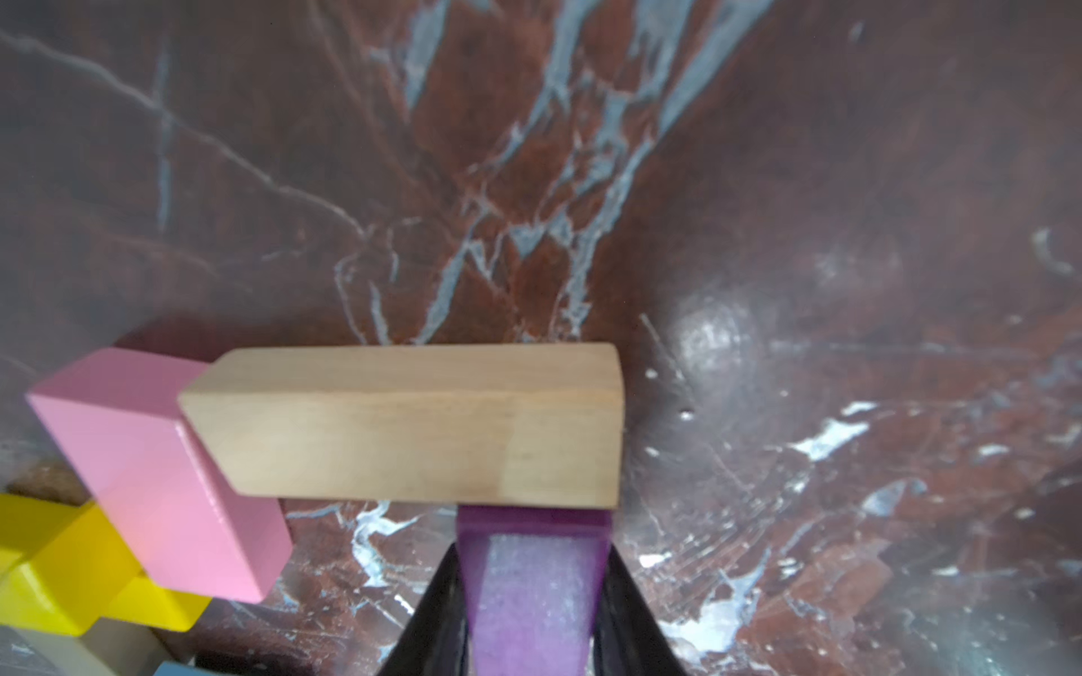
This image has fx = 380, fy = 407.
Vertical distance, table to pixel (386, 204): 0.0 centimeters
